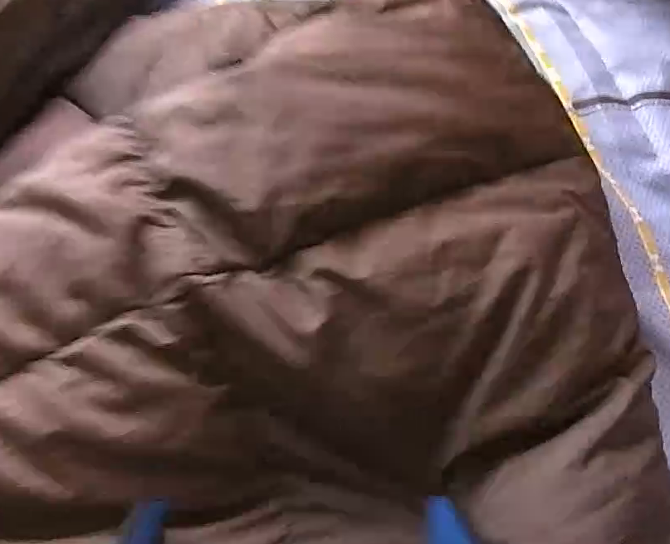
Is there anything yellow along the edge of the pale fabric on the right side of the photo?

Yes, a yellow strip

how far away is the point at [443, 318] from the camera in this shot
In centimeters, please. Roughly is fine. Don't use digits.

eleven centimetres

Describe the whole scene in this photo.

A puffy brown quilted item with creases and stitched seams fills most of the view. Pale fabric with a yellow strip and a dark line shows at the right, and two blue gripper tips poke in from the bottom edge.

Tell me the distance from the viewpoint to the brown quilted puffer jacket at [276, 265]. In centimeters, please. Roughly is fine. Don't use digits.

twelve centimetres

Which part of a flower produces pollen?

The anther, part of the stamen

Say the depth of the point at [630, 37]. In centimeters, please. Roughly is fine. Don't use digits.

eighteen centimetres

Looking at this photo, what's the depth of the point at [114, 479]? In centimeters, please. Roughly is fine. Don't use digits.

ten centimetres

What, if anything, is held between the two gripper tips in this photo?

Nothing is clearly held between the tips, though they are over or against the puffy material.

